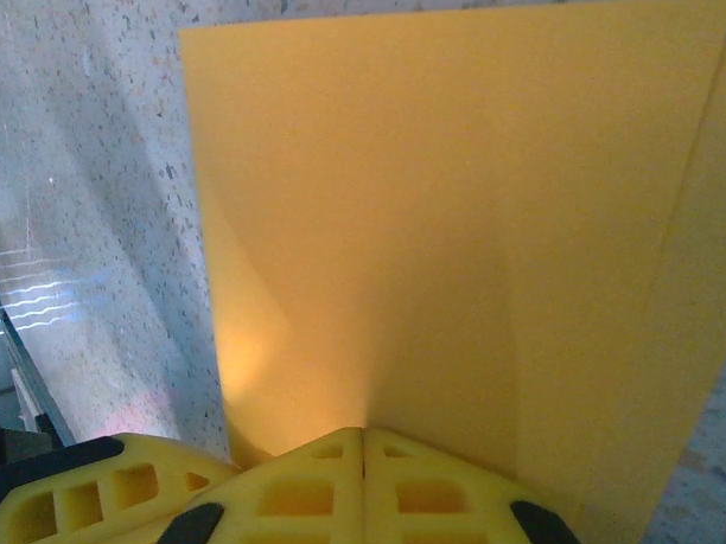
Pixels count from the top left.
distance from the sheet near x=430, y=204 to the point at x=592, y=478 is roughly 1.7 inches
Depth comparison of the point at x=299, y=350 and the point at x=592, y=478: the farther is the point at x=299, y=350.
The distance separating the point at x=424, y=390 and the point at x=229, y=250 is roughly 2.5 inches.
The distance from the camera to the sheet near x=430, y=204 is 2.8 inches.
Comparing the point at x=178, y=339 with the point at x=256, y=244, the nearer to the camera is the point at x=256, y=244.
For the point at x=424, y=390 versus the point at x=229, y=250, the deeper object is the point at x=229, y=250.
